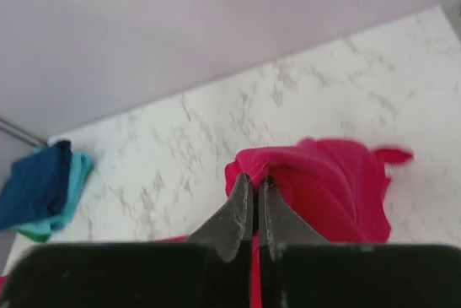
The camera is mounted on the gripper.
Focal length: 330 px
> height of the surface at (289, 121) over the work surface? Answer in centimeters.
0.0
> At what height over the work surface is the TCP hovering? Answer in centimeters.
41.4
